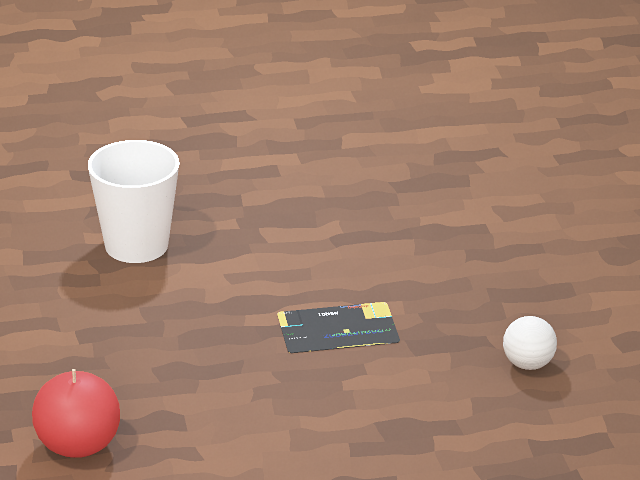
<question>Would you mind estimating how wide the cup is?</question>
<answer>Maybe 6 cm.</answer>
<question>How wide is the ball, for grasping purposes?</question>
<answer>Around 4 cm, I'd say.</answer>
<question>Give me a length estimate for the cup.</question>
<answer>Best guess, 10 cm.</answer>
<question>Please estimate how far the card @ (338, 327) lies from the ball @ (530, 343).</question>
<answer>My estimate is 16 cm.</answer>
